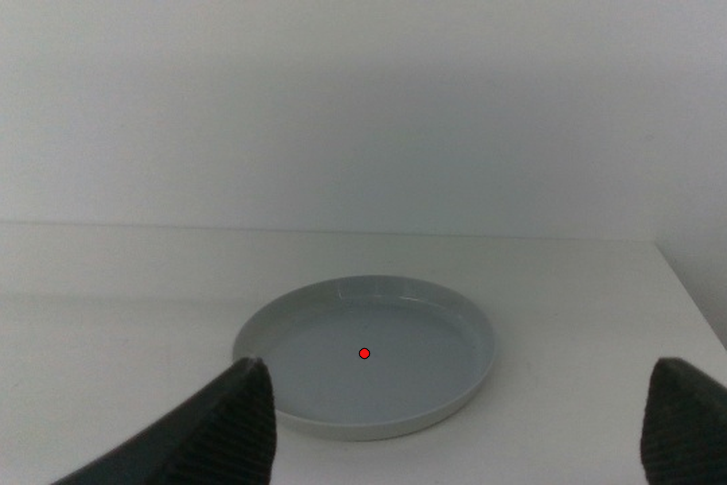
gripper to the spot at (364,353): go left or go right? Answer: left
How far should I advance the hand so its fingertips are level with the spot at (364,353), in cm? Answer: around 29.5 centimetres
